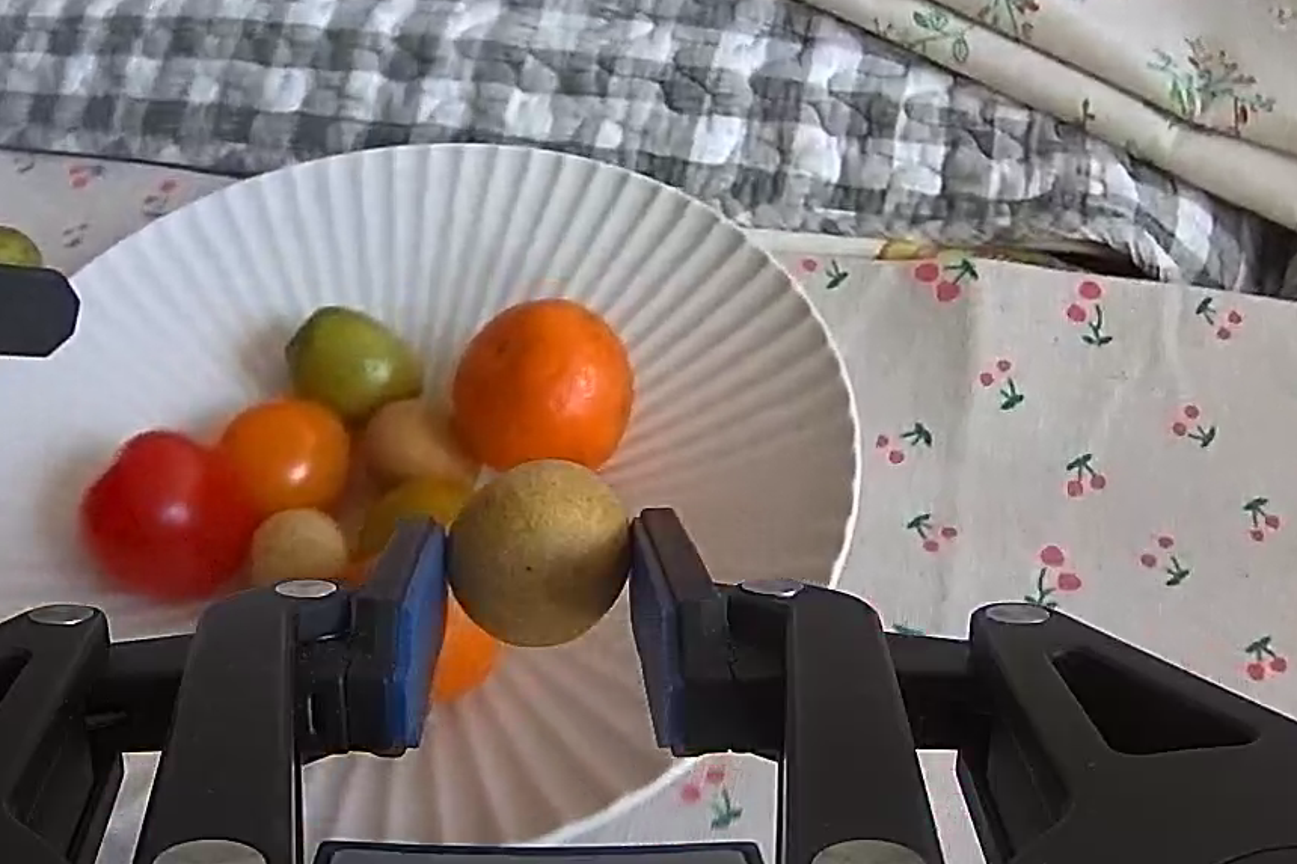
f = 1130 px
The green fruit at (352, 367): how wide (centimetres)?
3.2 cm

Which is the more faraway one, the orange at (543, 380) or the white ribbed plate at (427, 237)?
the white ribbed plate

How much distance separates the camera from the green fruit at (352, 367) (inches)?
10.9 in

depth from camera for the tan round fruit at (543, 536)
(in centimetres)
13.2 cm

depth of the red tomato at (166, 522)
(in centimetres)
22.9 cm

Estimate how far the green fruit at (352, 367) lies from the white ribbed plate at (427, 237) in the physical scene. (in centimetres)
5.4 cm

